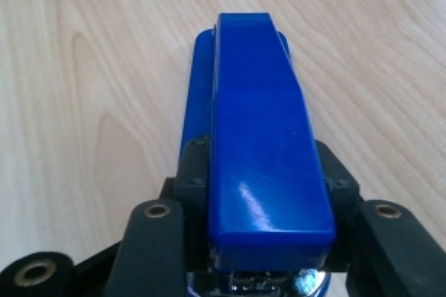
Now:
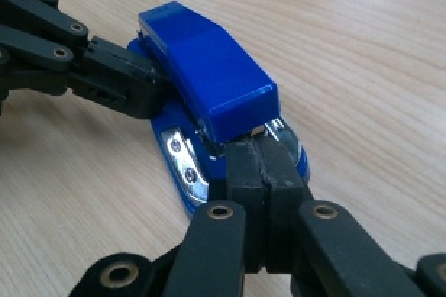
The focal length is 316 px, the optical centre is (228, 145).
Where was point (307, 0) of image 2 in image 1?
[393, 93]
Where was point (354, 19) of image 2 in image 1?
[439, 150]
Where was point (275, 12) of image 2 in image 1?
[347, 93]
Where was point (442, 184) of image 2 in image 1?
out of view
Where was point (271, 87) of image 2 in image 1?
moved
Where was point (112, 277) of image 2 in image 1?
on the gripper
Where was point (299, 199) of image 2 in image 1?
on the gripper
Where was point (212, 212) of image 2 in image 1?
on the gripper
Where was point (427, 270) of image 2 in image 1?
on the gripper
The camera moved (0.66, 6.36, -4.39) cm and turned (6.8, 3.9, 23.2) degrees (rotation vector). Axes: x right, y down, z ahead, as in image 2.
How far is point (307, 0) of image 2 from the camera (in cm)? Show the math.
In image 1: (393, 93)
Lens distortion: small
Corrected for the turn = (393, 93) rotated by (-6.8, -3.9, -23.2) degrees = (339, 78)
Disparity in y = 78 - 0 = 78 px
Pixels from centre = 78 - 145 = -67 px
Depth = (focal length × move down - pixels from centre × move ahead) / disparity = (316 × 6.36 - (-67) × (-4.39)) / 78 = (2009.76 - 294.13) / 78 = 1715.63 / 78 = 22.0 cm
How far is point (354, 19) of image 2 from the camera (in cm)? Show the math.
In image 1: (439, 150)
Lens distortion: small
Corrected for the turn = (439, 150) rotated by (-6.8, -3.9, -23.2) degrees = (402, 110)
Disparity in y = 110 - 19 = 91 px
Pixels from centre = 110 - 145 = -35 px
Depth = (focal length × move down - pixels from centre × move ahead) / disparity = (316 × 6.36 - (-35) × (-4.39)) / 91 = (2009.76 - 153.65) / 91 = 1856.11 / 91 = 20.4 cm
